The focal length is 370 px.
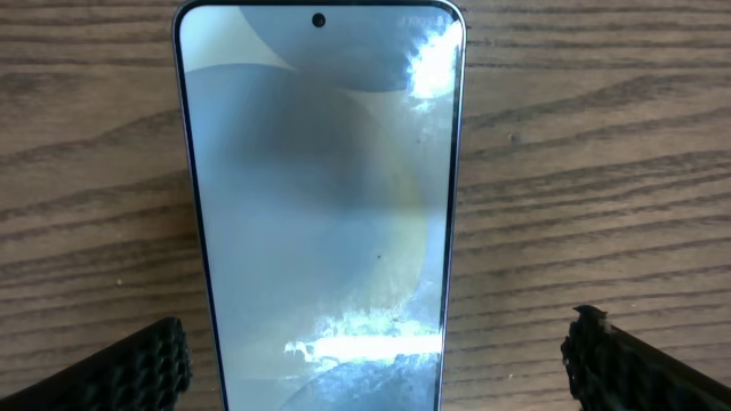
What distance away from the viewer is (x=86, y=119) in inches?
4.24

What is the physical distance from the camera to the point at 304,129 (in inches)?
4.05

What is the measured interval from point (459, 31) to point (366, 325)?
0.300 feet

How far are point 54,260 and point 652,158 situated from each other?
195 mm

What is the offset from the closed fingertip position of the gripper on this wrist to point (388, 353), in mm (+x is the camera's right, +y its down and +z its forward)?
(8, 15, 29)

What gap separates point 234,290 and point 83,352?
6.4 centimetres

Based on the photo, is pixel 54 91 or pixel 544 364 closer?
pixel 54 91

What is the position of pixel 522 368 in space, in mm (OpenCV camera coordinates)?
(58, 60, 137)

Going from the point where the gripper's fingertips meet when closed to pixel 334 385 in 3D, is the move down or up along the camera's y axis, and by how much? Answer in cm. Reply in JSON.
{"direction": "down", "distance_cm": 2.8}

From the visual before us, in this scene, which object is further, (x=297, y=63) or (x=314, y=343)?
(x=314, y=343)

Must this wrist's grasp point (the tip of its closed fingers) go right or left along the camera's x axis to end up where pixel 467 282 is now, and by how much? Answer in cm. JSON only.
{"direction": "right", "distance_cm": 3.5}

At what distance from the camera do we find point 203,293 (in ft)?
0.408

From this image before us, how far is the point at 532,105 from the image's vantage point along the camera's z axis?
0.362ft

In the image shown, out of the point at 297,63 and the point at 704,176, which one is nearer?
the point at 297,63

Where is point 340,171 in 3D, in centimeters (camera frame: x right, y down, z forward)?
(-0.7, -1.0, 10.7)

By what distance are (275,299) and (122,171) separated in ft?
0.200

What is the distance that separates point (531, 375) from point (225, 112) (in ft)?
0.455

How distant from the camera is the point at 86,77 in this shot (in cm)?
10.4

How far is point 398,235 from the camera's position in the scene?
113mm

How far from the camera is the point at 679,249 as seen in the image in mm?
125

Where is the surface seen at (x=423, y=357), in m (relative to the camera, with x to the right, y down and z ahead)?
(0.019, 0.051, 0.125)

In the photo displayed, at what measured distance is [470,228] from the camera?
121 mm

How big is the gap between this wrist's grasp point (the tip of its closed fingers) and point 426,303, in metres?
0.032

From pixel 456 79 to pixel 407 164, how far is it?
0.027 metres

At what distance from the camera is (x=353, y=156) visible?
105 mm
